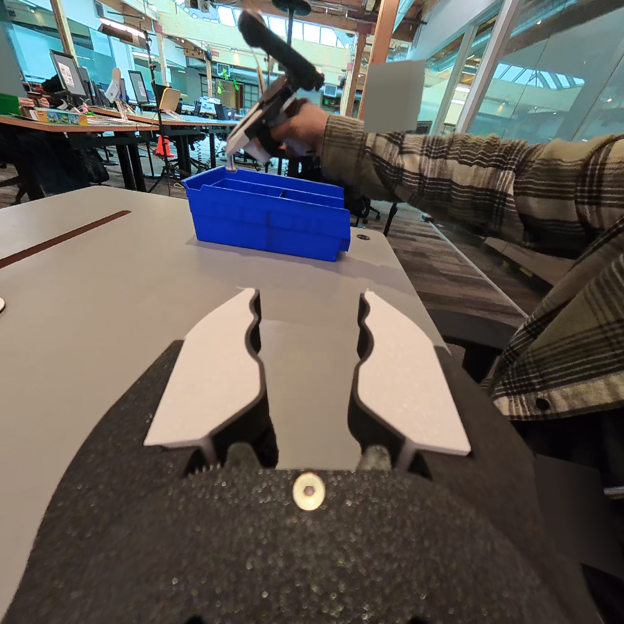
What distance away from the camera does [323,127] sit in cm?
40.1

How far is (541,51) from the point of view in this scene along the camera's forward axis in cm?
250.6

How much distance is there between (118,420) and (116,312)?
0.295 meters

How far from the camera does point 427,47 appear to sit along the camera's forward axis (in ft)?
15.653

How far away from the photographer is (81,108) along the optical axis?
2326 mm

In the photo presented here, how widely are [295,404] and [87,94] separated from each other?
3867mm

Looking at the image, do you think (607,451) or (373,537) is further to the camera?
(607,451)

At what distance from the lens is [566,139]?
2230 millimetres

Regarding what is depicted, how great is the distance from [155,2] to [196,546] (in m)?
8.277

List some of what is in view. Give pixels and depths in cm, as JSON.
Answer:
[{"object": "grey table", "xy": [101, 304], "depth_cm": 30.8}, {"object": "blue plastic bin", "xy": [270, 219], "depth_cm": 45.5}]

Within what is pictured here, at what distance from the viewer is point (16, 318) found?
0.886 ft

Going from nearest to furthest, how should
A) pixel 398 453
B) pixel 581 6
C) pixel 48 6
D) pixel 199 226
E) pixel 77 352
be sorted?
pixel 398 453
pixel 77 352
pixel 199 226
pixel 581 6
pixel 48 6

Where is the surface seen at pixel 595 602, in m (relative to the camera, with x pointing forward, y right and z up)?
(0.200, 0.216, -0.221)

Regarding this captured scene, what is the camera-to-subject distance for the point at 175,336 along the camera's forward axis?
284 mm

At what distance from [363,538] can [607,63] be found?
347.5 centimetres

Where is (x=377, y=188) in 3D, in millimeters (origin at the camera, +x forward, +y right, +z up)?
(425, 106, 200)

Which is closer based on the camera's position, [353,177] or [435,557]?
[435,557]

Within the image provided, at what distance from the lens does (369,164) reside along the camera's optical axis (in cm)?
40.2
